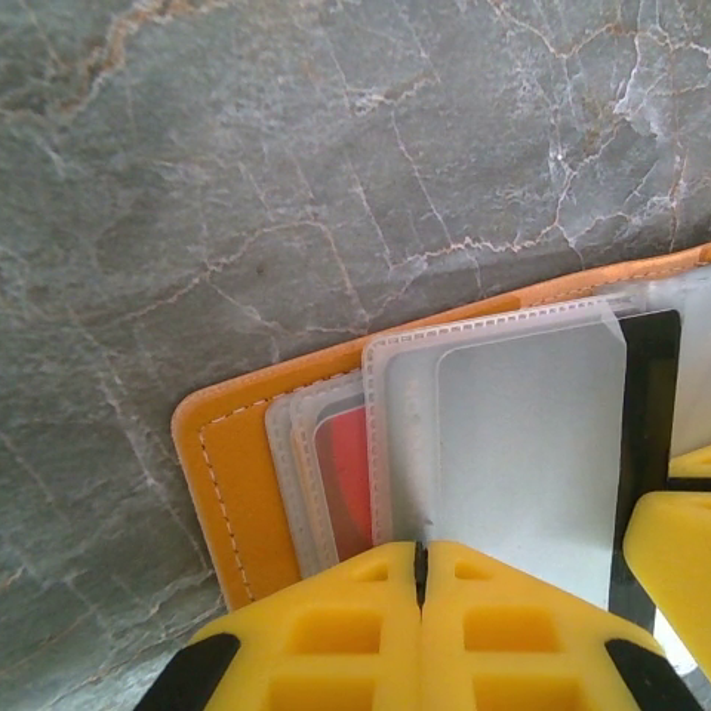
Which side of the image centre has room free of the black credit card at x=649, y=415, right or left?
left

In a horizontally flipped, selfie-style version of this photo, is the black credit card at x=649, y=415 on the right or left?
left

